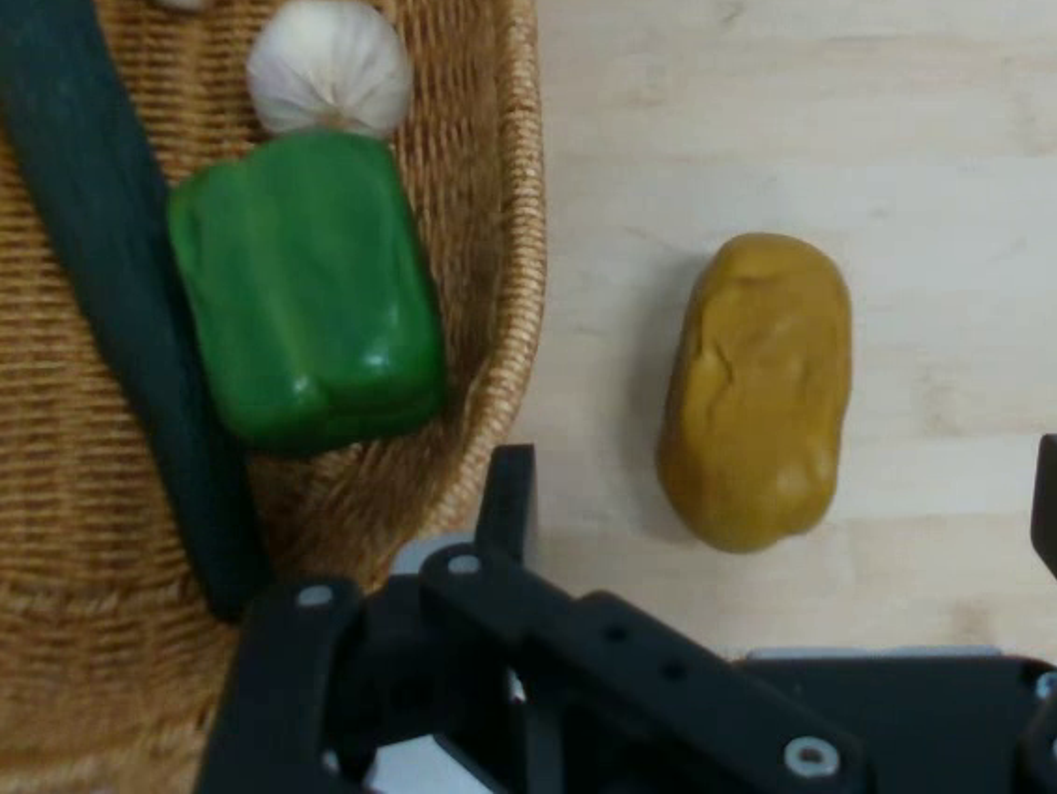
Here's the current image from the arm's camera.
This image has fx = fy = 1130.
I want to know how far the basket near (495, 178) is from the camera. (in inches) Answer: 12.8 inches
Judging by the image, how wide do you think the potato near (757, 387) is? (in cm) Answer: 5.0 centimetres
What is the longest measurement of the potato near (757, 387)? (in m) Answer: 0.092 metres
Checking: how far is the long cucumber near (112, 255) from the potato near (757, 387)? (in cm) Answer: 18.2 centimetres
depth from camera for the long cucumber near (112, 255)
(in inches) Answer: 12.4 inches
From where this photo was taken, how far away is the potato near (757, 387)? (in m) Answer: 0.310 metres
